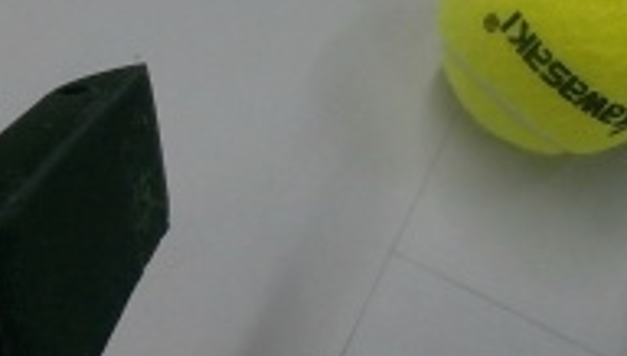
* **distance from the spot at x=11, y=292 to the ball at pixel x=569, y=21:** 12.3 centimeters
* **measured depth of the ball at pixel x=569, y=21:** 14.9 centimeters
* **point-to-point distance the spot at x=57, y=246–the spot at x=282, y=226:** 10.2 centimeters
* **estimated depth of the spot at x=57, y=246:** 7.8 centimeters
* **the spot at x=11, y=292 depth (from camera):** 7.1 centimeters
